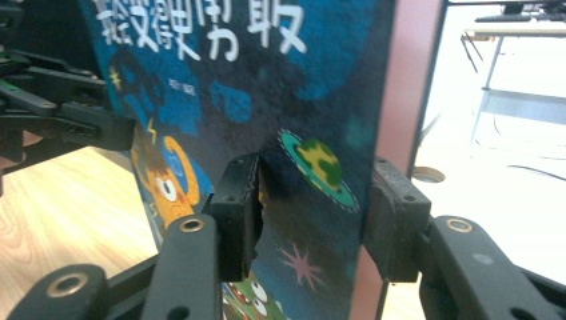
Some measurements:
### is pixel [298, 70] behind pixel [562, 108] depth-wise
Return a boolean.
false

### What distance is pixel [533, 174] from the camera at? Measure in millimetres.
420 millimeters

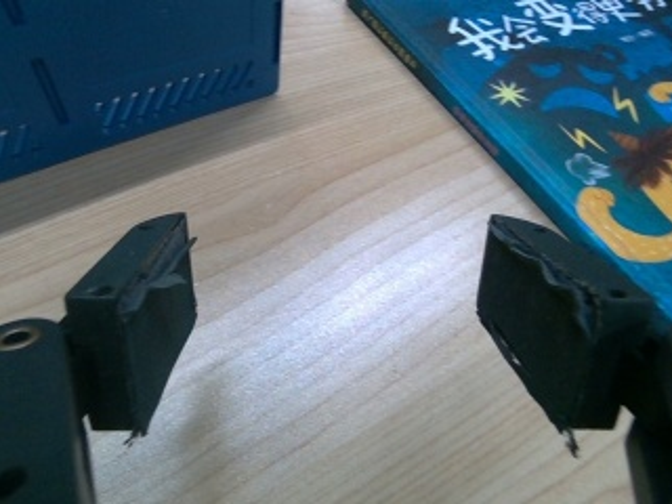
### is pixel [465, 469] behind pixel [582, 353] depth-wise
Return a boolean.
true

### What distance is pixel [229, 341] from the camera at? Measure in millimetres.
136 millimeters

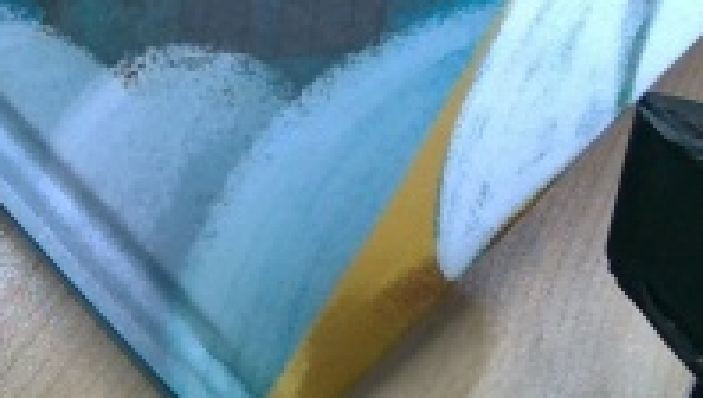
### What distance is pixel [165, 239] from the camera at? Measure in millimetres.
110 millimeters

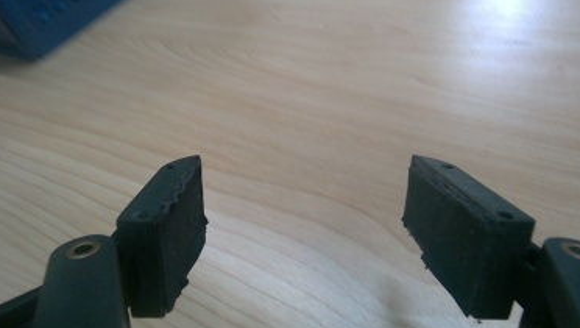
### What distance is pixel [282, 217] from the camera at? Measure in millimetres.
156 millimeters

